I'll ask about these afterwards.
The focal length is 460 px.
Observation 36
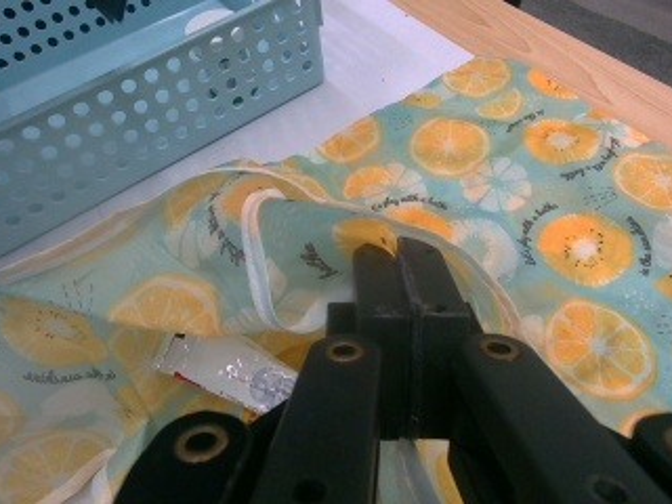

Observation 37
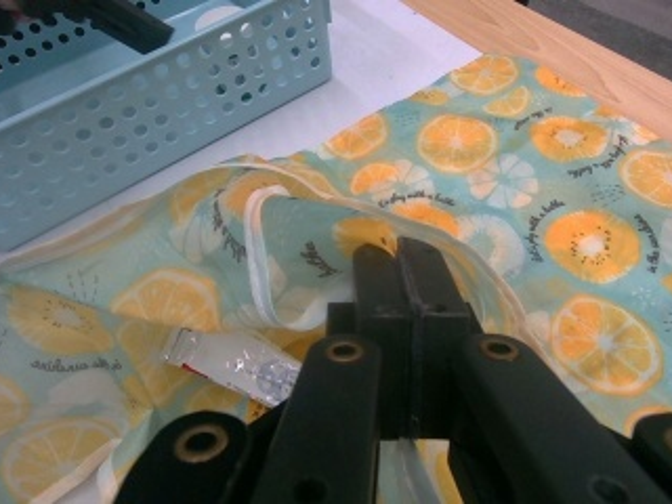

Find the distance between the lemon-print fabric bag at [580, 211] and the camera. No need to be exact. 26 cm.
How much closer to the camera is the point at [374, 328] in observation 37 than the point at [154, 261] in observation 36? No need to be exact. 8 cm.
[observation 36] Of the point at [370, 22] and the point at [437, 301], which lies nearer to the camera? The point at [437, 301].
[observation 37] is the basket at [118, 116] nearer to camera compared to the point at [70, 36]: Yes.
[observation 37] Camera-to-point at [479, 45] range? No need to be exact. 39 cm.
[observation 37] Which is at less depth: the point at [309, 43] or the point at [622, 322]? The point at [622, 322].
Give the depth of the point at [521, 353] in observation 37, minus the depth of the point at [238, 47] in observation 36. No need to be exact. -22 cm.
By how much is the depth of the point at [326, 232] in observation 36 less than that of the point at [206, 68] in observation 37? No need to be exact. 17 cm.
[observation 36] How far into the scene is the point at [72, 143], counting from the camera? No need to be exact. 28 cm.
